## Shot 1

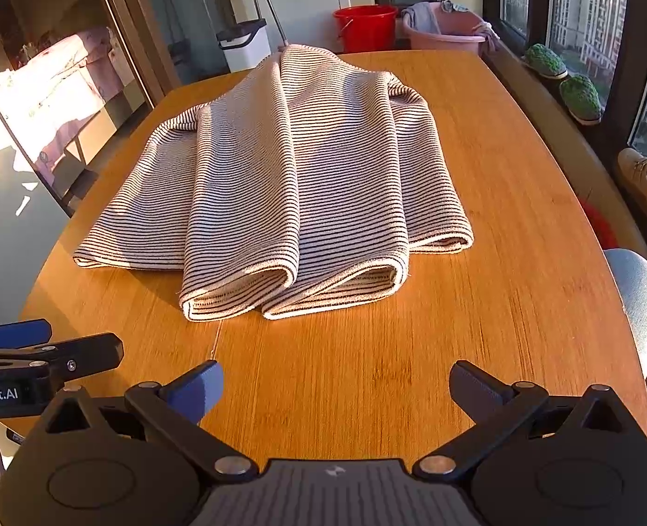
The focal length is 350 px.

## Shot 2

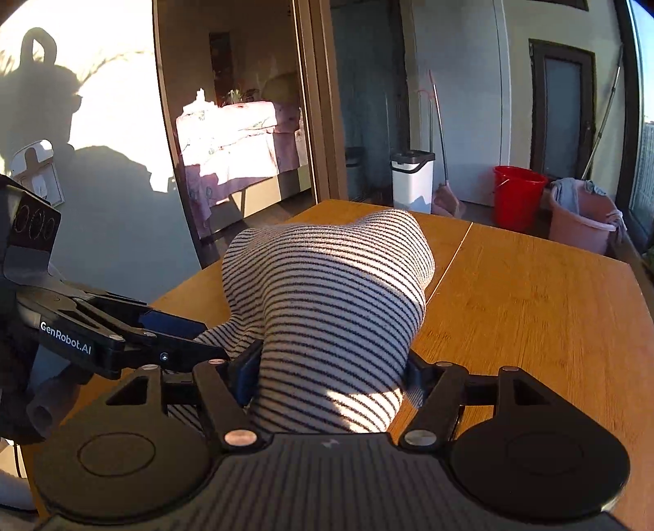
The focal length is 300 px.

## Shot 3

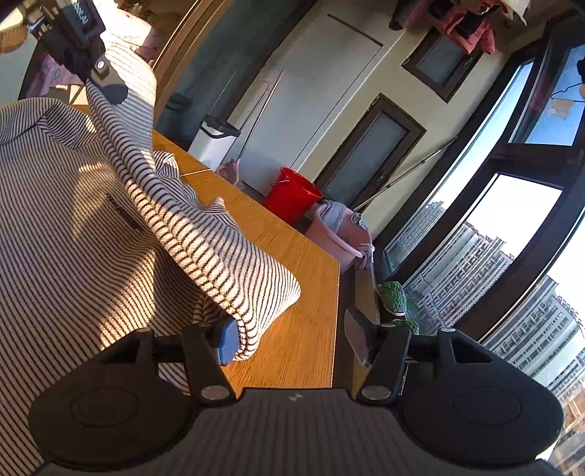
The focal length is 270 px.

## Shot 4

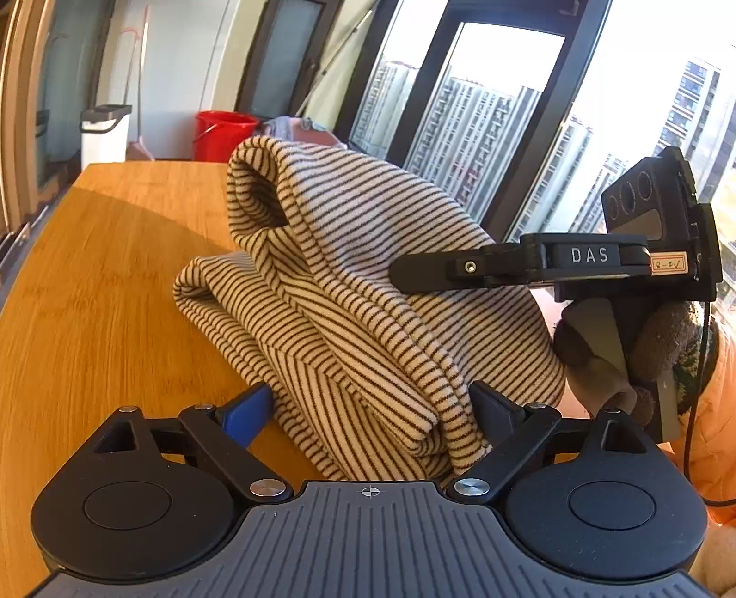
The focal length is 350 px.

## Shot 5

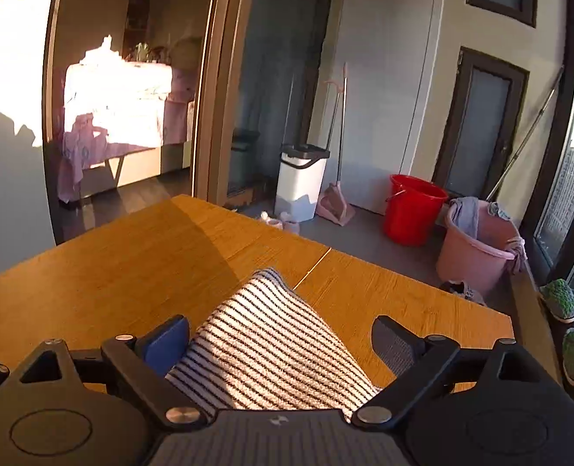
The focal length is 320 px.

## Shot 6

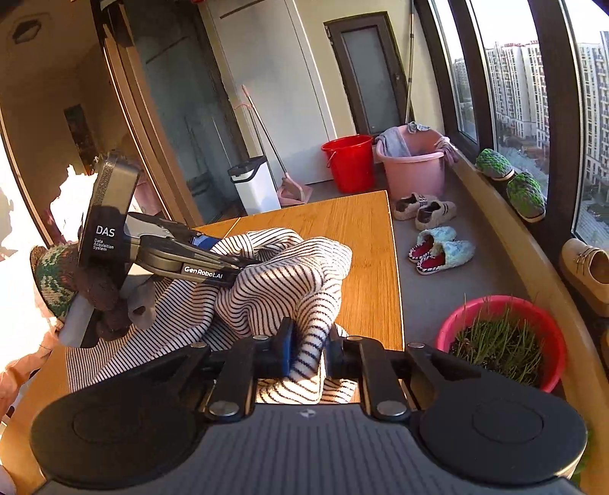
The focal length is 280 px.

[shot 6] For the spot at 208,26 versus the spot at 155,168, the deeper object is the spot at 208,26.
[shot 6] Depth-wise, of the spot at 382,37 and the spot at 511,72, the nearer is the spot at 511,72.
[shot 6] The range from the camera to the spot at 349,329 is 9.1 inches.
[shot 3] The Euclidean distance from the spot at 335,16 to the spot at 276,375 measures 89.9 inches.
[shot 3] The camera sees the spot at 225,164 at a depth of 71.8 inches.
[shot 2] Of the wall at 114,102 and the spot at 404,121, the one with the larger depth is the spot at 404,121.
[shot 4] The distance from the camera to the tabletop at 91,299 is 6.4 inches.
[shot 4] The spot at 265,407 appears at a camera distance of 5.0 inches.
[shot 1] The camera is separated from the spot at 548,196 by 11.3 inches.
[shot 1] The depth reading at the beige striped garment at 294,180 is 12.1 inches.
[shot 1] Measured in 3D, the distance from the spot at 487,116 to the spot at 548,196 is 5.9 inches.
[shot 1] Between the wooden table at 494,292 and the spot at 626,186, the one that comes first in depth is the wooden table at 494,292.
